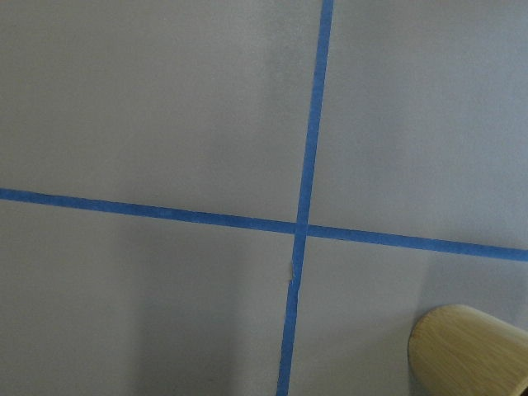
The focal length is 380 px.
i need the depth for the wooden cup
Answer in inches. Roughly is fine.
Around 11 in.
